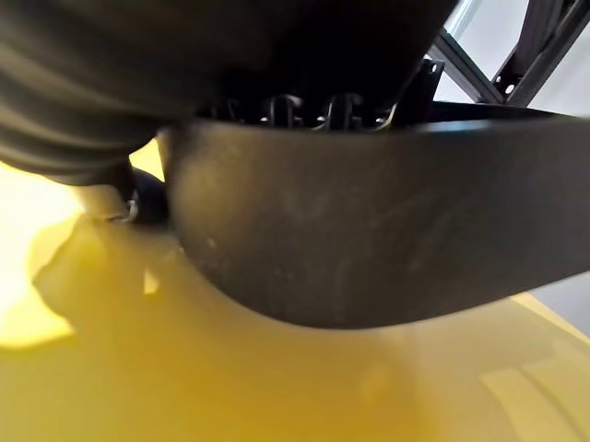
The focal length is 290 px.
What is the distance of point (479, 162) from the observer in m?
0.060

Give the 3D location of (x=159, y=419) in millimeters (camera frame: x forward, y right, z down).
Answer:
(88, -36, 56)

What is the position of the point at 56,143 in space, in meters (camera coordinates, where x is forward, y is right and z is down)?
(0.073, -0.056, -0.023)

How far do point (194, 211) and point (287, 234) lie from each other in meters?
0.029

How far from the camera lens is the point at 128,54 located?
5.2cm

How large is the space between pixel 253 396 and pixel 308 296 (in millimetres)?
43

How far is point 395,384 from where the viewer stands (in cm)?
12.4

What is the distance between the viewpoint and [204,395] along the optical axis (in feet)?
0.322

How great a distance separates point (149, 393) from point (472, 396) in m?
0.135

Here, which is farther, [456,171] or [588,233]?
[588,233]

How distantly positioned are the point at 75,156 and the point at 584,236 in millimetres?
157

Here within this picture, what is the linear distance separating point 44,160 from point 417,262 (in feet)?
0.360

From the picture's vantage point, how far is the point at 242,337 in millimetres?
122

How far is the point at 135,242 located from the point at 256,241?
0.258 ft

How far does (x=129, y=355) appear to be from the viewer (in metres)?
0.101

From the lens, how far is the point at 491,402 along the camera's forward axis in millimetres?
130

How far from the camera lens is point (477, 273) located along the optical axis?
0.090 metres

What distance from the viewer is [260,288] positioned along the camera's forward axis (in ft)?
0.287

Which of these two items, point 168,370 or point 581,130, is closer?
point 581,130

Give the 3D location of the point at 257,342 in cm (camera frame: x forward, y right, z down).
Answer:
(12.2, -1.0, 4.5)

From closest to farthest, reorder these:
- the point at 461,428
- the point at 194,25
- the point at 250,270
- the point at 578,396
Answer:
1. the point at 194,25
2. the point at 250,270
3. the point at 461,428
4. the point at 578,396

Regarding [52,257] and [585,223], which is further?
[52,257]

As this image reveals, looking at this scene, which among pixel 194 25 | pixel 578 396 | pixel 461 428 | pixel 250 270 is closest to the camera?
pixel 194 25
